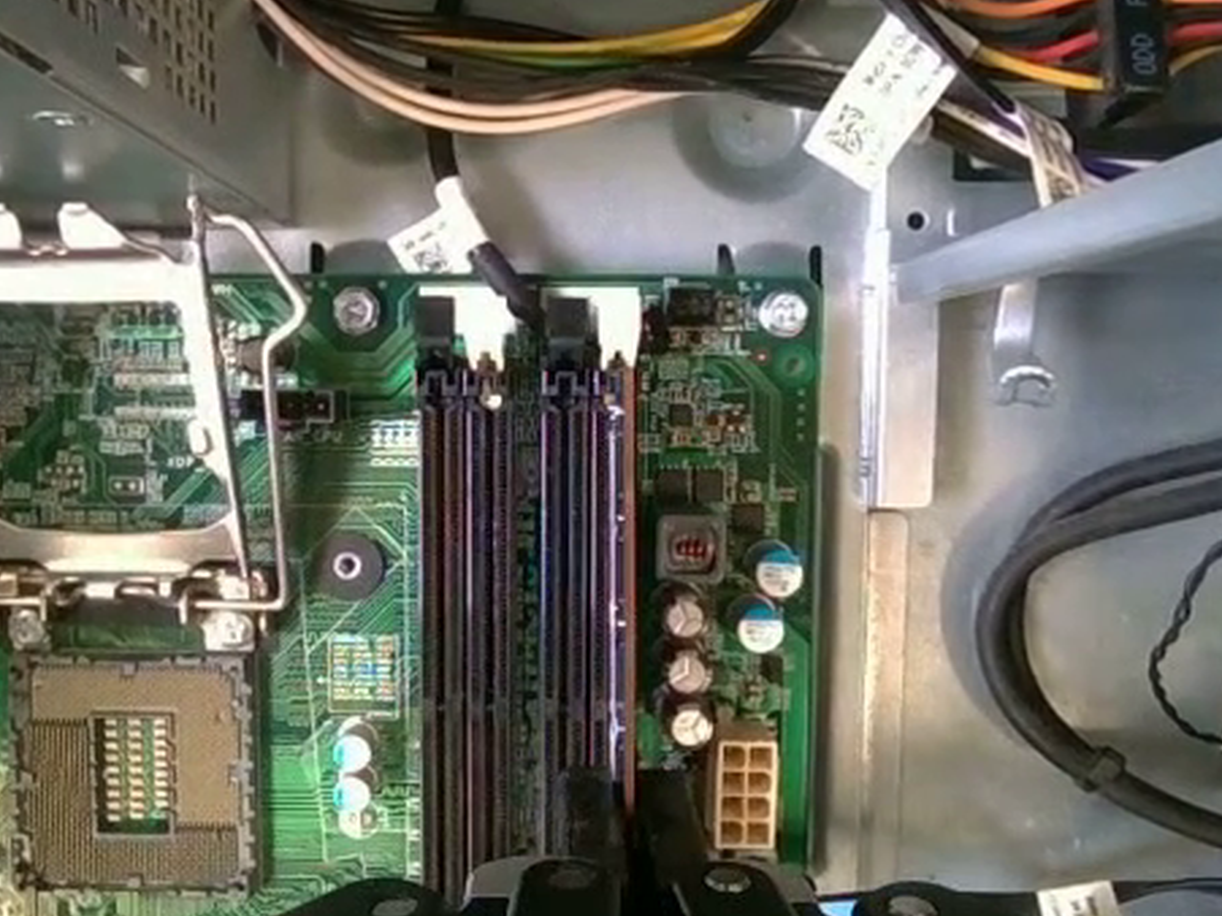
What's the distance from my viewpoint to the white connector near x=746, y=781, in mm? around 177 mm
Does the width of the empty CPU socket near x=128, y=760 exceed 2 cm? yes
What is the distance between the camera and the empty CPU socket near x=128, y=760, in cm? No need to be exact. around 19 cm
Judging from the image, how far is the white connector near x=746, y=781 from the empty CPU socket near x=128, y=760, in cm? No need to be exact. around 11 cm
